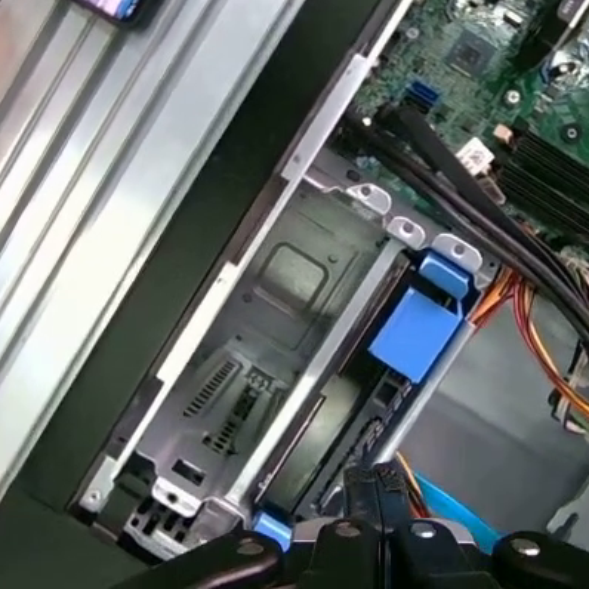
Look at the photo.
| the small square chip at (471, 55) breadth (m) | 0.021 |
| the small square chip at (471, 55) camera depth (m) | 0.324 |
